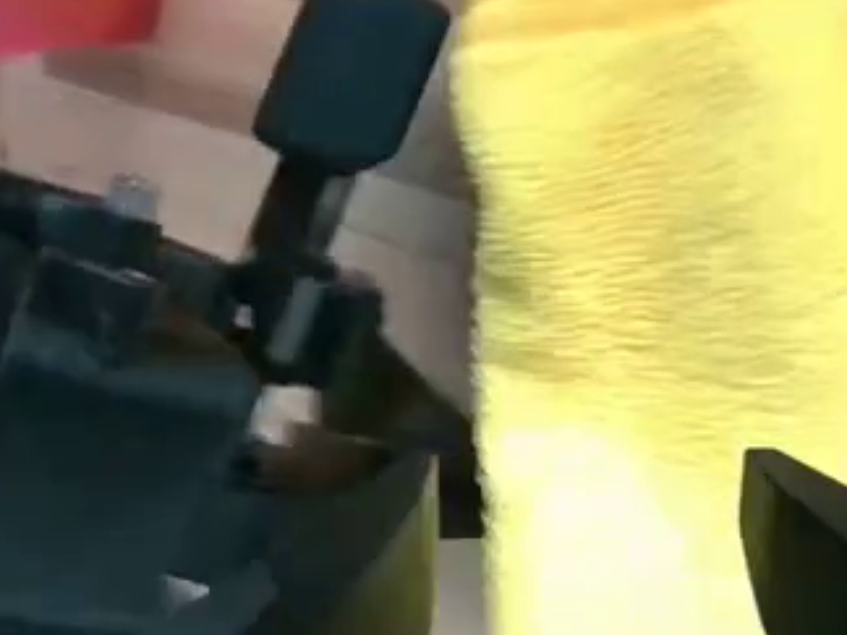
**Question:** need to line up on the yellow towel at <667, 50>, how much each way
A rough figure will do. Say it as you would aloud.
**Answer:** Right by two centimetres / up by five centimetres

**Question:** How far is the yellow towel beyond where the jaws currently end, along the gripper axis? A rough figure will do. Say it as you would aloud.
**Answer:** Six centimetres

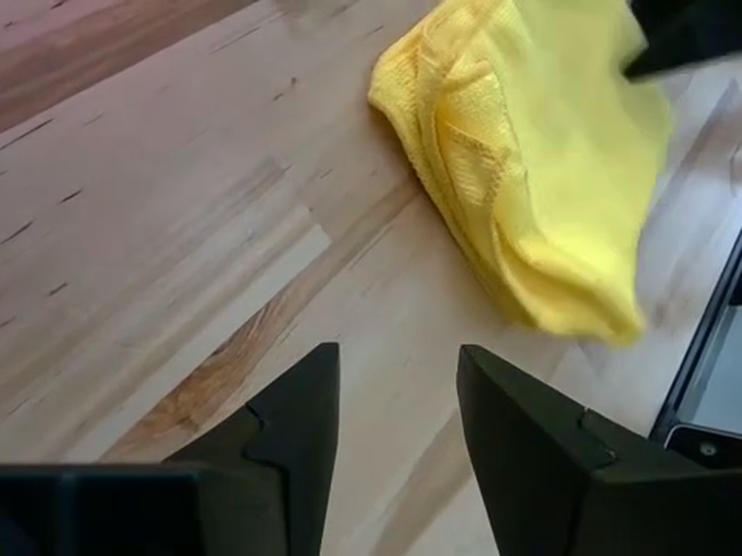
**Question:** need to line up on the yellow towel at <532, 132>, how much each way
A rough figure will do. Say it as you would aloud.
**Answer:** Right by seven centimetres / up by four centimetres

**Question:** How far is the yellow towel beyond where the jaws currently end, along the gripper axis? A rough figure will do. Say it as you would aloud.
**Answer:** Fifteen centimetres

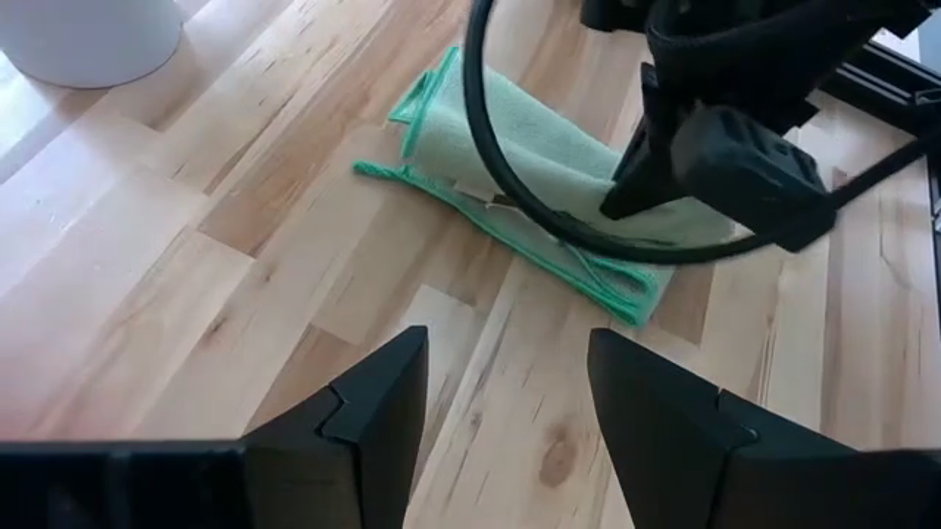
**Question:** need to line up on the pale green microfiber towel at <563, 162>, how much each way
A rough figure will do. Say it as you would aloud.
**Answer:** Right by five centimetres / up by two centimetres

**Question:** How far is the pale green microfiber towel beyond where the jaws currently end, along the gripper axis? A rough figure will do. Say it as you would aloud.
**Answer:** Twenty-two centimetres

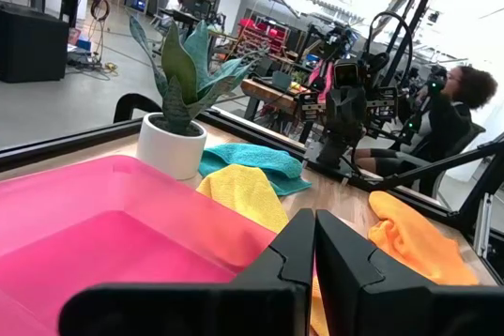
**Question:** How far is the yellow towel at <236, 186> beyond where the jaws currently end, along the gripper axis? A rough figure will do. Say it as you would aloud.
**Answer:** Twenty-six centimetres

